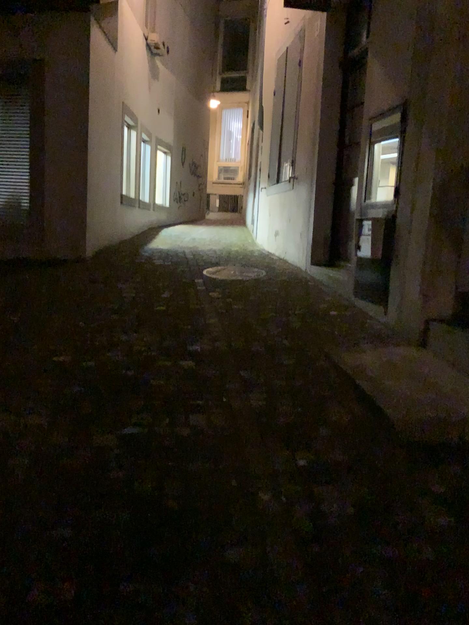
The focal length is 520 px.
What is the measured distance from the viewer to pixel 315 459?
7.00 ft

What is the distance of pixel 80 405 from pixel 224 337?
1.32 meters

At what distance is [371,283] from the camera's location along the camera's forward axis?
419 cm

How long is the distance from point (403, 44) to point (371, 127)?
661 millimetres

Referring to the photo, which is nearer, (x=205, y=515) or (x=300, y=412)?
(x=205, y=515)

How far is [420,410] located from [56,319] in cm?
259

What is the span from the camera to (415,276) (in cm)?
347

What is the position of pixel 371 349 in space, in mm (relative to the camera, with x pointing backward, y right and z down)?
(-3293, 874, 276)

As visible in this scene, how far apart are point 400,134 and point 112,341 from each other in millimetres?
2464

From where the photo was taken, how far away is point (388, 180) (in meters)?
3.86

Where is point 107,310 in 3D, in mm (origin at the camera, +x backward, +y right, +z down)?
(-4078, -991, 35)

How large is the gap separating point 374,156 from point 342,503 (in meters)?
3.03

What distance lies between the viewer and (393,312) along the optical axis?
3.80m

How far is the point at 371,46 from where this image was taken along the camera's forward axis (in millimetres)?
4281

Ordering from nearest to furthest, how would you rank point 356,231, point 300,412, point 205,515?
point 205,515, point 300,412, point 356,231

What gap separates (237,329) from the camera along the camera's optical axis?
12.2 feet

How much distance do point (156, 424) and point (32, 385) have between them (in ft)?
2.39

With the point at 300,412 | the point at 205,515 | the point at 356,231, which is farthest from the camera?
the point at 356,231

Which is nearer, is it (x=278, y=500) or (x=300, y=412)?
(x=278, y=500)

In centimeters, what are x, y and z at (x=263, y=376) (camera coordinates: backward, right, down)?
(-289, 17, 39)

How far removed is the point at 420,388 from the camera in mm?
2578

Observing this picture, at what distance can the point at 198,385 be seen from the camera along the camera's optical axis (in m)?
2.72
